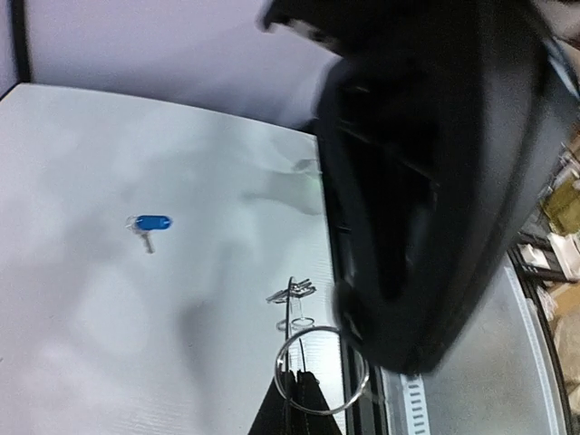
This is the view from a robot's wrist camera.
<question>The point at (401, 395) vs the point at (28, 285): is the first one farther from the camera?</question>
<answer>Yep</answer>
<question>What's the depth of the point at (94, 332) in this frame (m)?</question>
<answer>0.287 m</answer>
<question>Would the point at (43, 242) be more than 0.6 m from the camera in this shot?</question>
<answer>Nope</answer>
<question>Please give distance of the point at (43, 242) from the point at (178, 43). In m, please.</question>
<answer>0.439 m</answer>
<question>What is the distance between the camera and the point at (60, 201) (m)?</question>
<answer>0.365 m</answer>
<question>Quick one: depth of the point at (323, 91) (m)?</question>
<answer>0.086 m</answer>
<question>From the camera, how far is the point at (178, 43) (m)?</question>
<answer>0.523 m</answer>
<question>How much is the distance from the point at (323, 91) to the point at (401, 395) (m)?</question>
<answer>0.401 m</answer>
